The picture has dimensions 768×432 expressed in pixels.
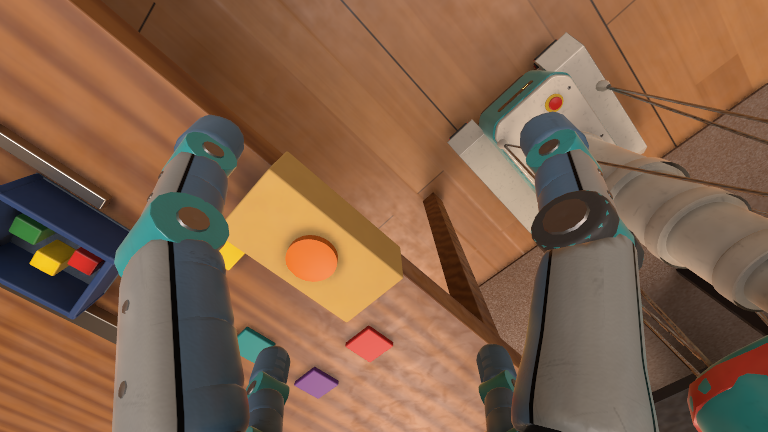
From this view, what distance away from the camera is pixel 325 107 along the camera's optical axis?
105.0 cm

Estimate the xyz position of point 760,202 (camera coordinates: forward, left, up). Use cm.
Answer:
(120.7, -146.4, 5.2)

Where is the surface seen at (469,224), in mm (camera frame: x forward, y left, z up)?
(1259, -347, -34)

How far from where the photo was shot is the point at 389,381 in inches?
19.33

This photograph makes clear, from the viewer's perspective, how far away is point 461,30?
951 millimetres

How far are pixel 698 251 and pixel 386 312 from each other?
0.49 meters

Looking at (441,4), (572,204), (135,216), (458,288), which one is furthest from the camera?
(441,4)

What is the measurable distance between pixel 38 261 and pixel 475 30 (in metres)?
1.09

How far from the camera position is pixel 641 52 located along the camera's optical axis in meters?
0.98

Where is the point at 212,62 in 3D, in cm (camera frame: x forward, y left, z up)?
(98.5, 54.5, 48.7)

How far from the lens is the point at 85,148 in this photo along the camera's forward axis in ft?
1.05

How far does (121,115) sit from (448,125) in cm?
93.8

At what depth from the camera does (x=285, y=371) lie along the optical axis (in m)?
0.14

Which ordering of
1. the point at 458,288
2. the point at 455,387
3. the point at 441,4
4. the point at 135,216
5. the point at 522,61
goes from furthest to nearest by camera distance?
the point at 522,61
the point at 441,4
the point at 458,288
the point at 455,387
the point at 135,216

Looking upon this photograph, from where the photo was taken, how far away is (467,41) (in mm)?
965

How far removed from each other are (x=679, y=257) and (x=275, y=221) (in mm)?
639

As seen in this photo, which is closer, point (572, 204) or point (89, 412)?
point (572, 204)

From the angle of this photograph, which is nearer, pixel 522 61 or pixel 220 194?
pixel 220 194

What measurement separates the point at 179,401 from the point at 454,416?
60.8cm

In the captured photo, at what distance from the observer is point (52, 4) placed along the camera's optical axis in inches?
10.38

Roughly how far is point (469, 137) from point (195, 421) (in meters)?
1.03

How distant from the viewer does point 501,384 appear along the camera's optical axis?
124mm

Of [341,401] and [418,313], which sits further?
[341,401]
